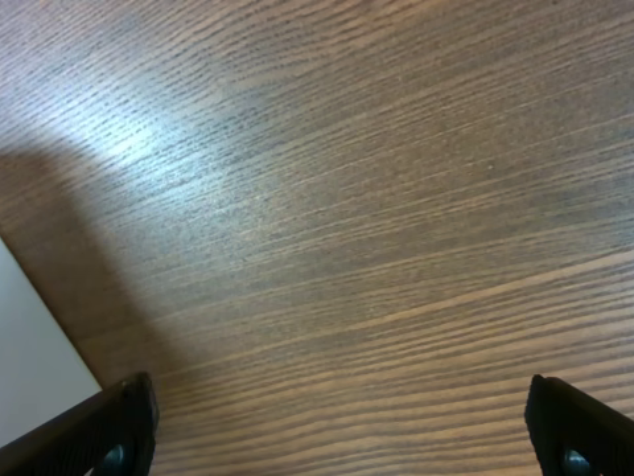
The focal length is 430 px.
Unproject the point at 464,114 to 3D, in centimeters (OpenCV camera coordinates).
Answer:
(6.0, -5.0, 17.0)

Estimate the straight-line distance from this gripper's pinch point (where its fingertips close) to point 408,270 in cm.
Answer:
11.4

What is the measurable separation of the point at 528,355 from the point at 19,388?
27.0 cm

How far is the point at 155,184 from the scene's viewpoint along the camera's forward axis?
22.6 centimetres

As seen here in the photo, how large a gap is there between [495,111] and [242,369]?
191 mm

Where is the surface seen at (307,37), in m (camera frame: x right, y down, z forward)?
(-0.004, -0.083, 0.179)

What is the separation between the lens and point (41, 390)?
25.7cm

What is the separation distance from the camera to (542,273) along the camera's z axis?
0.182 m

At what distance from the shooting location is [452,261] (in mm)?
193

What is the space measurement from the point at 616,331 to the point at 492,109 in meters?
0.115

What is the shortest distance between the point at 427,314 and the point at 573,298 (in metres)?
0.066

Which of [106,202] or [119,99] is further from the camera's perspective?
[106,202]

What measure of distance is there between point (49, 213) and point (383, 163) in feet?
0.630

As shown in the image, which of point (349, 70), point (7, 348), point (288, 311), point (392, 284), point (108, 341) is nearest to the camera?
point (349, 70)

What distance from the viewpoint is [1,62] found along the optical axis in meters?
0.228

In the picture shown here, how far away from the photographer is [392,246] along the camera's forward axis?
0.199 m

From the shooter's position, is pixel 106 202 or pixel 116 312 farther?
pixel 116 312

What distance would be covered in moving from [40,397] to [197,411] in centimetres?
8.6

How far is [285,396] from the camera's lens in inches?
9.81

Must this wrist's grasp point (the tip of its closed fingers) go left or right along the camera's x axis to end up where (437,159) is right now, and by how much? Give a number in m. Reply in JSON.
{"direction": "right", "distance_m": 0.044}

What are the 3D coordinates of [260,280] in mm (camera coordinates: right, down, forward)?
(-29, 22, 227)

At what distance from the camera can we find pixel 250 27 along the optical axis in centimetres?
18.4

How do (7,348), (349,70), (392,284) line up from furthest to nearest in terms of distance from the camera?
(7,348) → (392,284) → (349,70)

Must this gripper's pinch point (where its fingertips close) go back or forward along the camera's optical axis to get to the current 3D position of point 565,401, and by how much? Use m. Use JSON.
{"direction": "back", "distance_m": 0.018}

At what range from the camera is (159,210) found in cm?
23.0

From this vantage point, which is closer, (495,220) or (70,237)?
(495,220)

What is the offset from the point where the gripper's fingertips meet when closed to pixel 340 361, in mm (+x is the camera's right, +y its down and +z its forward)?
(5, 32, 135)
